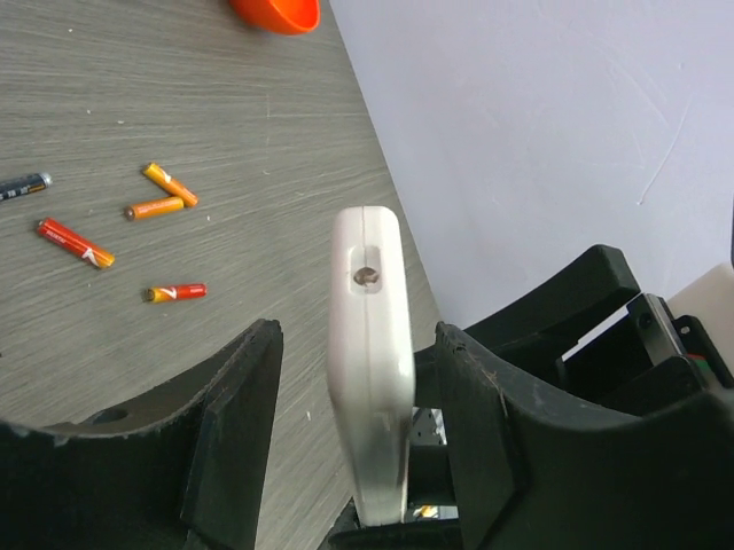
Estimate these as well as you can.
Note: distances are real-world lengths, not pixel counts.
| the point at 67,233 / the point at 264,503 distance | 236 millimeters |
| depth order the point at 67,233 vs the point at 246,164 - farther | The point at 246,164 |
| depth of the point at 96,267 | 278 millimeters |
| distance camera to the point at 4,215 | 241 millimeters |
| farther target (the point at 15,313, the point at 270,99) | The point at 270,99 |
| distance camera to the point at 264,503 | 342 millimeters |
| the point at 246,164 → the point at 270,99 length | 99 millimeters |
| the point at 4,215 to the point at 96,267 straight line | 54 millimeters |
